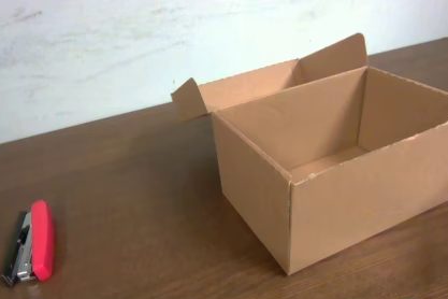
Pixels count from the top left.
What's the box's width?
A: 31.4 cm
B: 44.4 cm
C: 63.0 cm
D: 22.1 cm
D
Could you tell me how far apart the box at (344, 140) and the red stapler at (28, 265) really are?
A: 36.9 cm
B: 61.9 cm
A
